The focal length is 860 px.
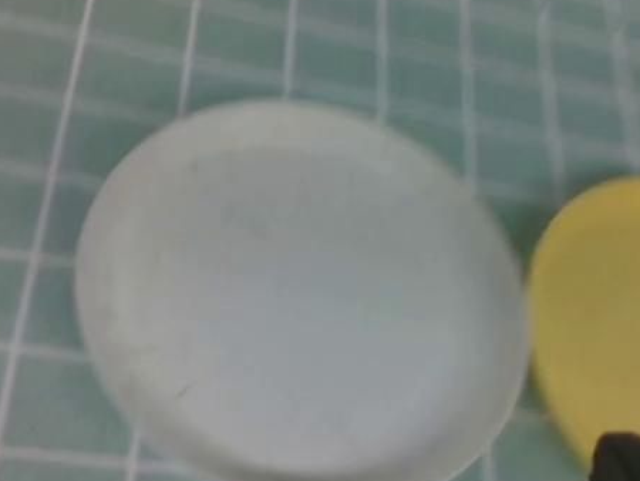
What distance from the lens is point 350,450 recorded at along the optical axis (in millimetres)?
345

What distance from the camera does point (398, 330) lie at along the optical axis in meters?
0.379

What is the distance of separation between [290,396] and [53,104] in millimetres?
169

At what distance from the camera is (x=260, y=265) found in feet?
1.238

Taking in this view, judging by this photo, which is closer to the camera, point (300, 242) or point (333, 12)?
point (300, 242)

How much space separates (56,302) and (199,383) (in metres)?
0.065

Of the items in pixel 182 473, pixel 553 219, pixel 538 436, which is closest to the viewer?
pixel 182 473

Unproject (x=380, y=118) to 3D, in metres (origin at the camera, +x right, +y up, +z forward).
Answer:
(0.031, 0.061, 0.439)

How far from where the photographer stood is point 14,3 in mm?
417

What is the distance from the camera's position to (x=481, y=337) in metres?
0.389

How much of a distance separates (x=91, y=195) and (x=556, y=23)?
0.293 m

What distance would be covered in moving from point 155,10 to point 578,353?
0.264m

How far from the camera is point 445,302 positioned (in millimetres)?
393

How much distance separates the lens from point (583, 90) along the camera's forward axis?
49.0 centimetres

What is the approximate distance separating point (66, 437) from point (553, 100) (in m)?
0.312

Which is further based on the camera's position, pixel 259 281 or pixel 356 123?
pixel 356 123

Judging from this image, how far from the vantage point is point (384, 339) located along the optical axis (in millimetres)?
375

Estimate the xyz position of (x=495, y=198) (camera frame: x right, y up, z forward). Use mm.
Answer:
(88, 21, 433)

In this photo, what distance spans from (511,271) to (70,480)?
0.721ft

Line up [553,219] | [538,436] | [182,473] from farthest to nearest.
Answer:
[553,219]
[538,436]
[182,473]

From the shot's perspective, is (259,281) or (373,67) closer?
(259,281)

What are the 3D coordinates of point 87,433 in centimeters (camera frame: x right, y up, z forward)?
(-8.7, -7.2, 32.4)

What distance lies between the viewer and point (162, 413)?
33.4 cm
